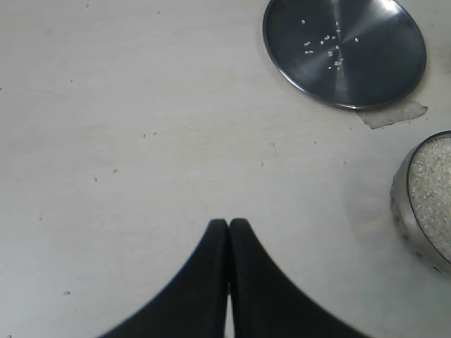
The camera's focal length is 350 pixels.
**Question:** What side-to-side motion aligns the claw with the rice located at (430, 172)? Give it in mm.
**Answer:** right: 187 mm

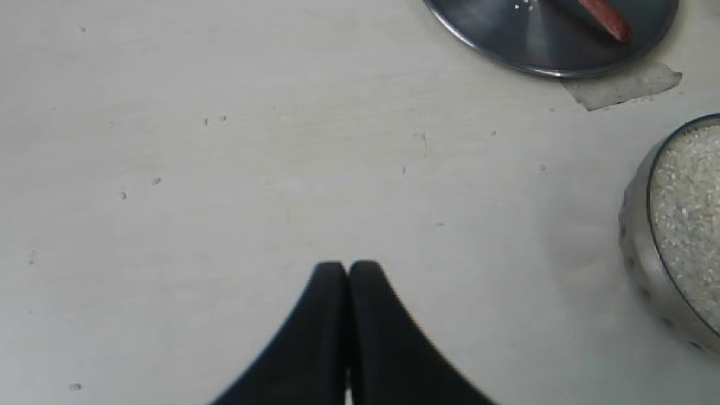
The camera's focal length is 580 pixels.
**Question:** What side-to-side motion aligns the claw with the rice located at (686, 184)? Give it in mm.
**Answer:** right: 187 mm

